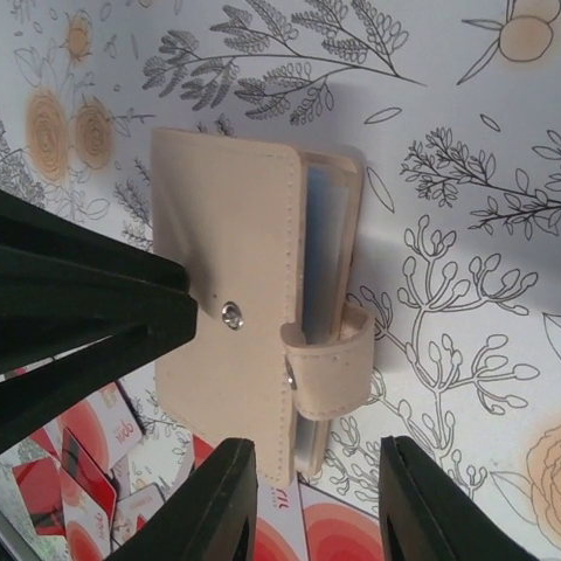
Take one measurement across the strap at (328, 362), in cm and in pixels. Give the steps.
True size ≈ 2.3 cm
Edge pixels: (290, 370), (373, 354)
Size in pixels = √((373 - 290)² + (370 - 354)²) = 85 px
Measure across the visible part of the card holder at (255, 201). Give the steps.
True size ≈ 10.1 cm
Edge pixels: (258, 142), (268, 481)
Size in pixels = √((268 - 258)² + (481 - 142)²) = 339 px
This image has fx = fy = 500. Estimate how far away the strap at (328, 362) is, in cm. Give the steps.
Distance = focal length · true size / size in pixels = 500 · 2.3 / 85 = 13.5 cm
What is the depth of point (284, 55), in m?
0.143
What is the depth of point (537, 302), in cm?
11.6
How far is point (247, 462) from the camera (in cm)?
8.7
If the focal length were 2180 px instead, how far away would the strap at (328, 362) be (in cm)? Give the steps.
Distance = focal length · true size / size in pixels = 2180 · 2.3 / 85 = 59.0 cm
